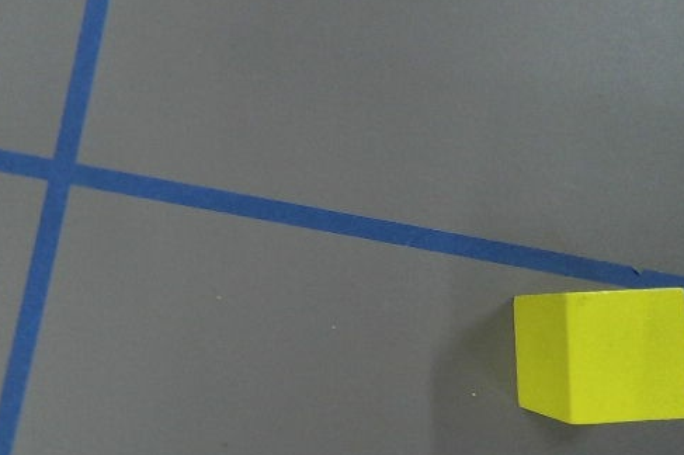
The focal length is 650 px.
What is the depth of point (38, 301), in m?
0.291
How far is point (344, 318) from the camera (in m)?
0.297
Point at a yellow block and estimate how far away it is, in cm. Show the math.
Position in the image: (601, 355)
Endpoints: (599, 292), (607, 421)
Size in the image = sqrt((607 - 599)^2 + (421 - 292)^2) = 129 px
Physical size ≈ 5.0 cm
Distance from the camera = focal length * physical size / size in the image = 650 * 5.0 / 129 = 25.2 cm
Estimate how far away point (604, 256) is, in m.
0.303
